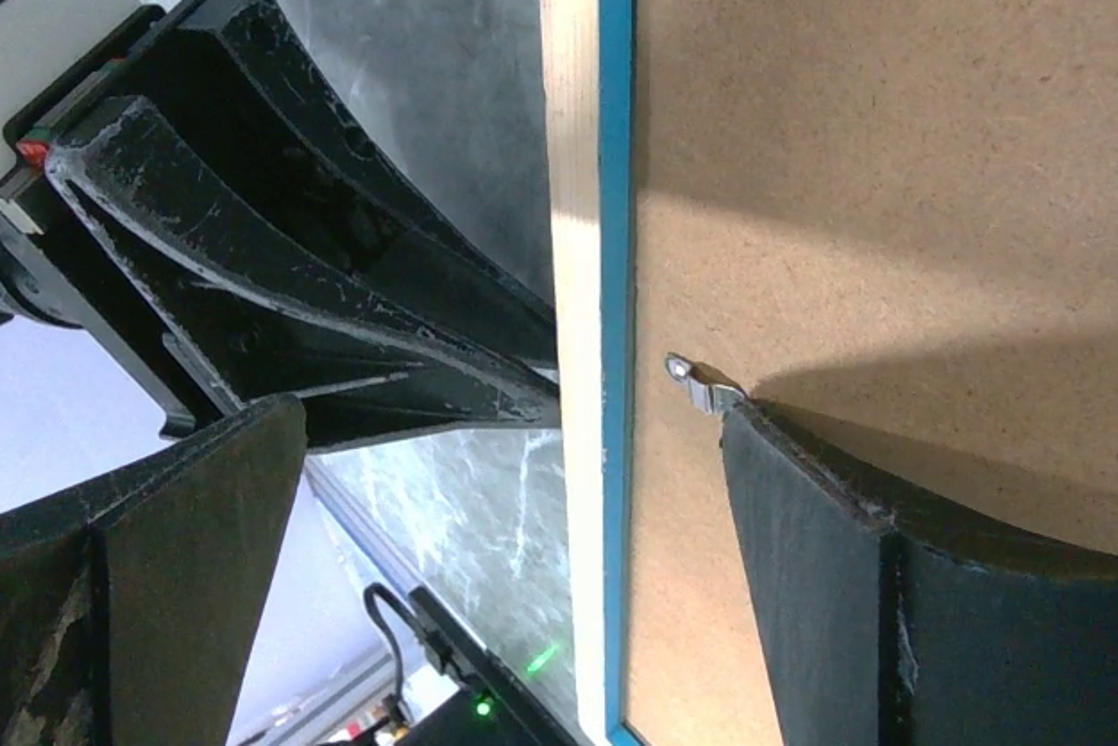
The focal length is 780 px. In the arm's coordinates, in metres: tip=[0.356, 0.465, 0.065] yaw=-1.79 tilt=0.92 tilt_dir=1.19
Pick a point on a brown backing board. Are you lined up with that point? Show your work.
Brown backing board: pixel (963, 74)
Spot straight below the gripper: (646, 334)
Offset right in the image: about 0.044 m
Offset up in the image: about 0.074 m
Image right, in the arm's axes = (cos(yaw), sin(yaw)) = (cos(-1.79), sin(-1.79)) = (-0.217, -0.976)
Image up, in the arm's axes = (-sin(yaw), cos(yaw)) = (0.976, -0.217)
Move = offset right * image right + offset up * image up = 0.044 * (-0.217, -0.976) + 0.074 * (0.976, -0.217) = (0.063, -0.059) m
Goal = tip + move = (0.356, 0.465) + (0.063, -0.059) = (0.419, 0.406) m
Distance to move = sqrt(0.063^2 + (-0.059)^2) = 0.086 m
Lined up (within 0.02 m)? 0.086 >= 0.02, so no
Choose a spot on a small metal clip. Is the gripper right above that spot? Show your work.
Small metal clip: pixel (716, 392)
Spot straight below the gripper: (646, 334)
Offset right in the image: about 0.021 m
Offset up in the image: about -0.001 m
Image right, in the arm's axes = (cos(yaw), sin(yaw)) = (cos(-1.79), sin(-1.79)) = (-0.217, -0.976)
Image up, in the arm's axes = (-sin(yaw), cos(yaw)) = (0.976, -0.217)
Move = offset right * image right + offset up * image up = 0.021 * (-0.217, -0.976) + (-0.001) * (0.976, -0.217) = (-0.006, -0.020) m
Goal = tip + move = (0.356, 0.465) + (-0.006, -0.020) = (0.350, 0.445) m
Distance to move = sqrt((-0.006)^2 + (-0.020)^2) = 0.021 m
Lined up (within 0.02 m)? 0.021 >= 0.02, so no
